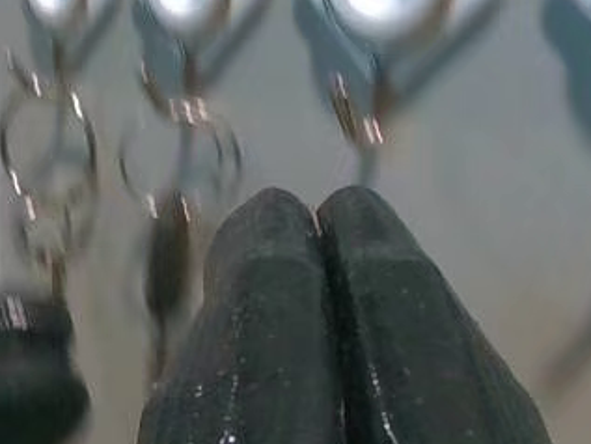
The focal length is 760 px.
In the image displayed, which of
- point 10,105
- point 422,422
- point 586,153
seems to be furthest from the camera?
point 10,105

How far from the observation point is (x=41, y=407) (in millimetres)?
115

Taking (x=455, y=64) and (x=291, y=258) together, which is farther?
(x=455, y=64)

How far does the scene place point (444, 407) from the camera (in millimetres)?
62

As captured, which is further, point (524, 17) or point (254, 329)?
point (524, 17)

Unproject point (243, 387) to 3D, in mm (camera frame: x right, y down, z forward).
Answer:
(-4, 13, 62)

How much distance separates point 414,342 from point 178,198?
170 millimetres

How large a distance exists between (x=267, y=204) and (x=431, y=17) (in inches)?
3.47

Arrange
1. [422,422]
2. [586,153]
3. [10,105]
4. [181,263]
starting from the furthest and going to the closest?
[10,105], [181,263], [586,153], [422,422]

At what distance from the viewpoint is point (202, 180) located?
0.724ft

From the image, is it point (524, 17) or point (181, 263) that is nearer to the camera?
point (524, 17)

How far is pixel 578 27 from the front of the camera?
5.78 inches

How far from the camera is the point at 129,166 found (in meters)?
0.243

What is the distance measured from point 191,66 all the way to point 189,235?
2.00 inches

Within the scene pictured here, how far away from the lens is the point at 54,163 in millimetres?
272

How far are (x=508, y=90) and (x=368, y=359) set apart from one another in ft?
0.353

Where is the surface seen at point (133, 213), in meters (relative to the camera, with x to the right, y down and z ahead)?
(-0.054, -0.003, 0.246)

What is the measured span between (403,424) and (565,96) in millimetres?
109

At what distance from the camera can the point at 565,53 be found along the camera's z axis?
0.149m

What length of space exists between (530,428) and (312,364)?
0.062 ft

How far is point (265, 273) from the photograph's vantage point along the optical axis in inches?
2.87

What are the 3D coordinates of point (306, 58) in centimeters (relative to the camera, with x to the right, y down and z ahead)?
(0.2, -4.2, 19.0)

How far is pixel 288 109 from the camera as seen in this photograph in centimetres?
19.7
